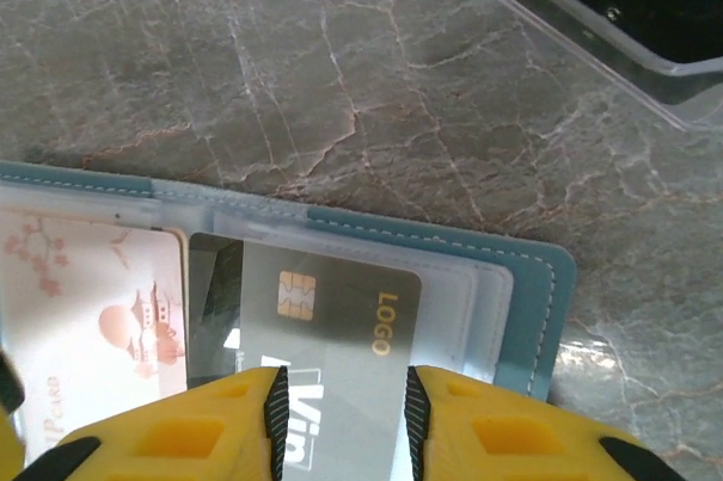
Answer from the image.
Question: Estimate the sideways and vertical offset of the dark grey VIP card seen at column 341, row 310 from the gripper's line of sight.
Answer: Correction is 0.1cm to the left and 0.7cm up.

